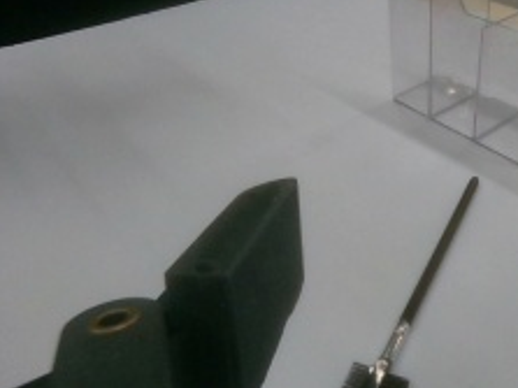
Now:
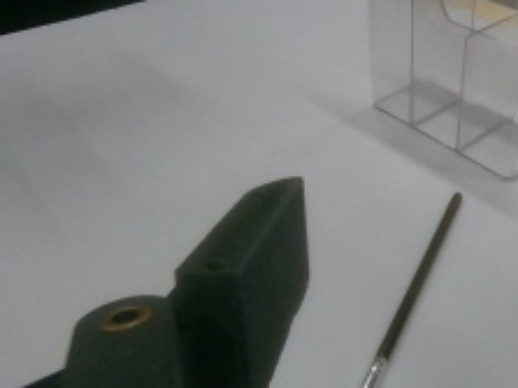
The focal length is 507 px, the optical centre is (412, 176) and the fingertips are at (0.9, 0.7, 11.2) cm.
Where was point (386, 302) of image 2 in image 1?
[407, 274]
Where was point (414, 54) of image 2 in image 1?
[432, 51]
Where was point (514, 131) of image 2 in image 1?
out of view
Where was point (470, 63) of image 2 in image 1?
[486, 56]
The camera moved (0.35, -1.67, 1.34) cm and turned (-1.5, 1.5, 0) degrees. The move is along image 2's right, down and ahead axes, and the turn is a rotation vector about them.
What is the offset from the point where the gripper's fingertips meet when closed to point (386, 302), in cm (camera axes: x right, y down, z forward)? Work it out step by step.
In image 1: (407, 274)
Lens distortion: small
Corrected for the turn = (407, 274) rotated by (1.5, -1.5, 0) degrees = (394, 260)
Disparity in y = 260 - 302 = -42 px
Pixels from centre = 260 - 176 = 84 px
Depth = (focal length × move down - pixels from centre × move ahead) / disparity = (507 × (-1.67) - 84 × 1.34) / (-42) = (-846.69 - 112.56) / (-42) = -959.25 / (-42) = 22.8 cm
Right of the camera = (x - centre x) × depth / focal length = (386 - 412) × 22.8 / 507 = -1.2 cm
Down from the camera = (y - centre y) × depth / focal length = (302 - 176) × 22.8 / 507 = 5.7 cm
From the fingertips = (right, down, depth) - fingertips = (-1.2, 5.7, 22.8) - (0.9, 0.7, 11.2) = (-2.1, 5.0, 11.6) cm
Is that point where the fingertips would close? no
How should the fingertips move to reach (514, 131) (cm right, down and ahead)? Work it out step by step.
In image 1: out of view, so can't triangulate
Depth ≈ 28.5 cm
Right of the camera = (x - centre x) × depth / focal length = (514 - 412) × 28.5 / 507 = 5.7 cm
Down from the camera = (y - centre y) × depth / focal length = (131 - 176) × 28.5 / 507 = -2.5 cm
From the fingertips = (right, down, depth) - fingertips = (5.7, -2.5, 28.5) - (0.9, 0.7, 11.2) = (4.8, -3.2, 17.3) cm
Is that point where the fingertips would close? no
